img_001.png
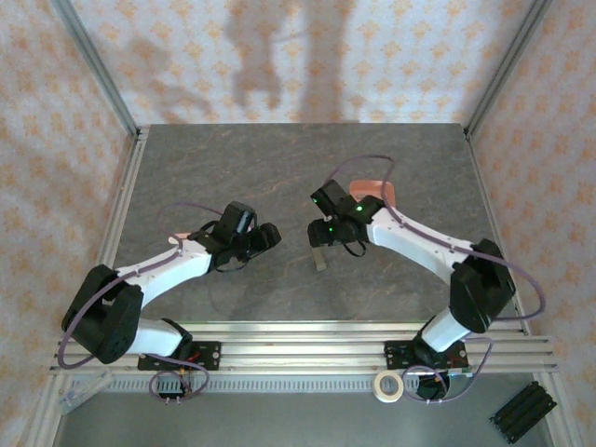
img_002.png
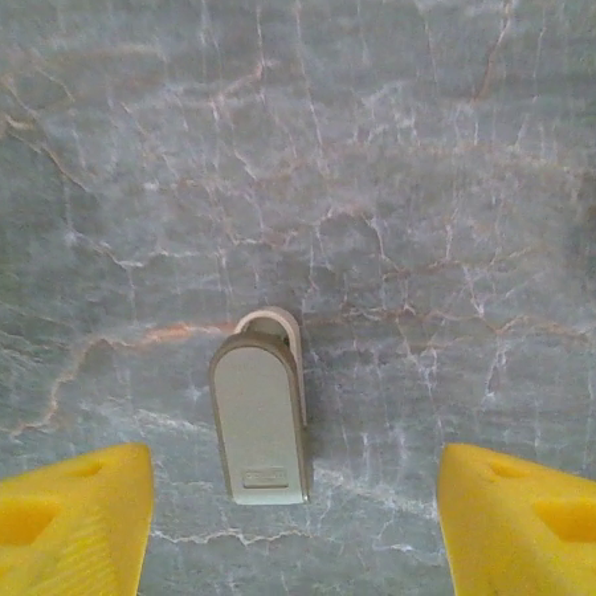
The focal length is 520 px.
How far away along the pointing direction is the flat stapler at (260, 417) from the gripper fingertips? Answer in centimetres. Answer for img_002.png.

5.8 cm in the pointing direction.

